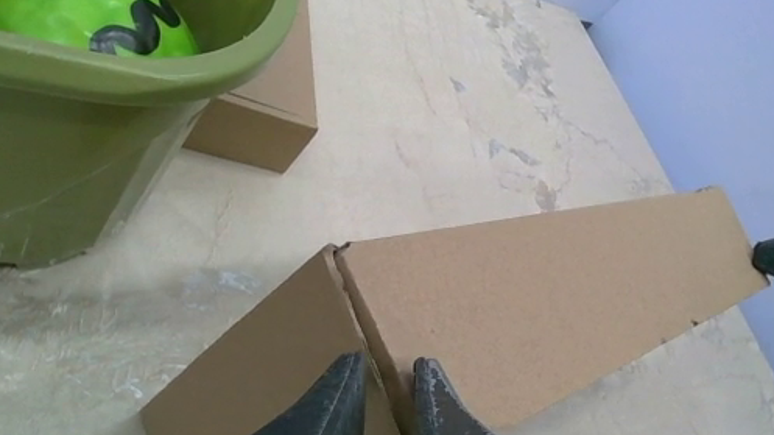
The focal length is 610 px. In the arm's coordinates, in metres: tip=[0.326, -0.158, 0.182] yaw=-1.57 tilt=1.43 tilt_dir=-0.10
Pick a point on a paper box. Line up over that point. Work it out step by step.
Paper box: pixel (533, 304)
Spot straight below the gripper: (379, 375)
Gap right in the image ≈ 0.055 m
Gap up in the image ≈ 0.036 m
Image right, in the arm's axes = (cos(yaw), sin(yaw)) = (cos(-1.57), sin(-1.57)) = (0.001, -1.000)
Image up, in the arm's axes = (-sin(yaw), cos(yaw)) = (1.000, 0.001)
Move = gap right × image right + gap up × image up = 0.055 × (0.001, -1.000) + 0.036 × (1.000, 0.001) = (0.036, -0.055) m
Goal = tip + move = (0.326, -0.158) + (0.036, -0.055) = (0.362, -0.213) m
Length of the move = √(0.036² + (-0.055)²) = 0.066 m
Lined up to begin with (within 0.02 m)? 0.066 ≥ 0.02, so no
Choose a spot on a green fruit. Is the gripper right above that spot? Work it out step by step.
Green fruit: pixel (84, 3)
Spot straight below the gripper: (379, 375)
Gap right in the image ≈ -0.095 m
Gap up in the image ≈ 0.130 m
Image right, in the arm's axes = (cos(yaw), sin(yaw)) = (cos(-1.57), sin(-1.57)) = (0.001, -1.000)
Image up, in the arm's axes = (-sin(yaw), cos(yaw)) = (1.000, 0.001)
Move = gap right × image right + gap up × image up = -0.095 × (0.001, -1.000) + 0.130 × (1.000, 0.001) = (0.130, 0.095) m
Goal = tip + move = (0.326, -0.158) + (0.130, 0.095) = (0.456, -0.063) m
Length of the move = √(0.130² + 0.095²) = 0.161 m
Lined up (within 0.02 m)? 0.161 ≥ 0.02, so no
